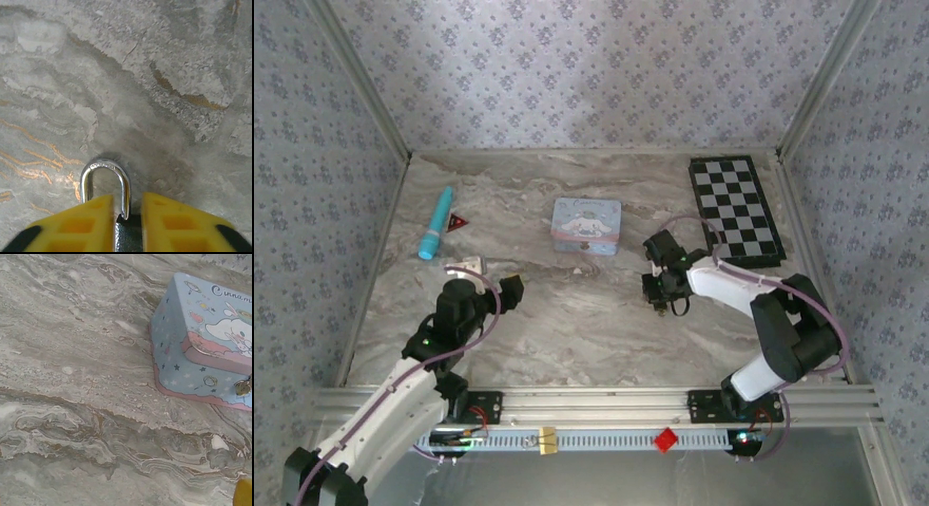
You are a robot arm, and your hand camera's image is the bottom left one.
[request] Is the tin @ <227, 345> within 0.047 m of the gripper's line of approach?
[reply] No.
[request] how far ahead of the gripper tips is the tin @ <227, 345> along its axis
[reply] Looks like 183 mm.
